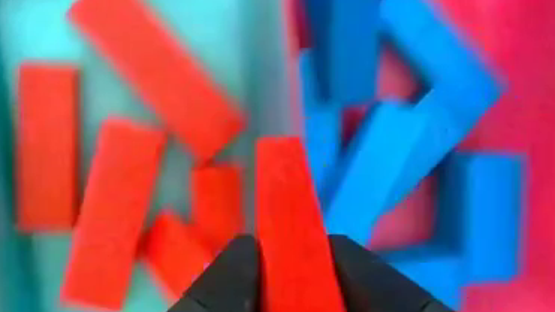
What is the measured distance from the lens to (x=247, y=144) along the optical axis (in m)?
0.24

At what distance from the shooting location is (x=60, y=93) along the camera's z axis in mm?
211

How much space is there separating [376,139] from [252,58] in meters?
0.07

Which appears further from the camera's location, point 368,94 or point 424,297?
point 368,94

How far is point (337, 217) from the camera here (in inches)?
8.83

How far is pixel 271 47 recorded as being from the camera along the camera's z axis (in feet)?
0.64

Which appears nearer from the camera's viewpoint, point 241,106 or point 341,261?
point 341,261

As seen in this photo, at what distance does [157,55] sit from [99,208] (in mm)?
75

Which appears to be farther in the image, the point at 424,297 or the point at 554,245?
the point at 554,245

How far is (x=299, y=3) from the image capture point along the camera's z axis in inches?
9.28

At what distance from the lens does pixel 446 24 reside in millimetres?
242

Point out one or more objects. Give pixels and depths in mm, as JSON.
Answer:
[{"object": "red block", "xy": [295, 224], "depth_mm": 96}]

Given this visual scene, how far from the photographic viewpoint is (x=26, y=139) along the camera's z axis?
0.688 feet

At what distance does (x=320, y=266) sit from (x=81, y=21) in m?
0.17

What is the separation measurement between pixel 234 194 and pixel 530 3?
0.16 meters

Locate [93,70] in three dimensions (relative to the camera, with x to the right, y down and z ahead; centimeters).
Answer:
(-8.7, -4.0, 22.4)

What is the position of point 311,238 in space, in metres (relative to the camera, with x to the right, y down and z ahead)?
(0.006, 0.016, 0.093)

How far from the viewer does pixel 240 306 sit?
71 millimetres
